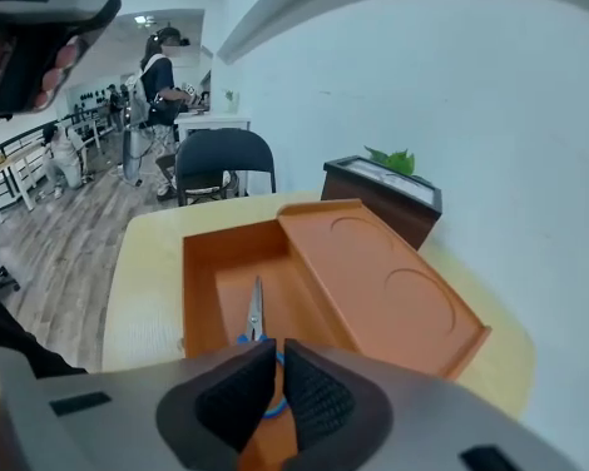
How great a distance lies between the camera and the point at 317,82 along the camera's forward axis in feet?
2.200

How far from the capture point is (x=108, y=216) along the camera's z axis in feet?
4.496

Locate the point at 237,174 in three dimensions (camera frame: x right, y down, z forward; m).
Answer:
(-0.581, -0.634, 1.861)

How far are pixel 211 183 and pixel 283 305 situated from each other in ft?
3.632

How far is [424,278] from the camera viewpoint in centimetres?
19.0

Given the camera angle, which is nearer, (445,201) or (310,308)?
(310,308)

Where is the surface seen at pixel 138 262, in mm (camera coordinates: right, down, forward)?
(-239, 39, 235)

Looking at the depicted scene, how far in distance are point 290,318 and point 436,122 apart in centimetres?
50.7

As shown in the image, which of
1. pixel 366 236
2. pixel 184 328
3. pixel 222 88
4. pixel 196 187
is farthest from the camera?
pixel 222 88

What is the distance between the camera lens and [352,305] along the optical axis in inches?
6.34

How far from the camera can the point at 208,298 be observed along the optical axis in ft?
0.685

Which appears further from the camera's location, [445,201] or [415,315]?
[445,201]

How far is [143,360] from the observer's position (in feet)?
0.455

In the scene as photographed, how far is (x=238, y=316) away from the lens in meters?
0.199

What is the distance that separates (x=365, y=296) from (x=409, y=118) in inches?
18.97

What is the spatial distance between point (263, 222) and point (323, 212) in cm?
8.6

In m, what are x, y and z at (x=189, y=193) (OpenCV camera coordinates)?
(-0.658, -0.274, 1.086)

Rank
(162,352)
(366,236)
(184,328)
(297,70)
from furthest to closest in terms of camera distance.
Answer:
(297,70) > (366,236) > (162,352) > (184,328)

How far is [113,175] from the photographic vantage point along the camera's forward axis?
2.040 metres

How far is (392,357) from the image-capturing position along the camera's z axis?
12.5 cm

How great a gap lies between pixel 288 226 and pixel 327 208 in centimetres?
7.0

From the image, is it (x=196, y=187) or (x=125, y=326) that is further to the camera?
(x=196, y=187)

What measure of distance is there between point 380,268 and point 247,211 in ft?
0.914
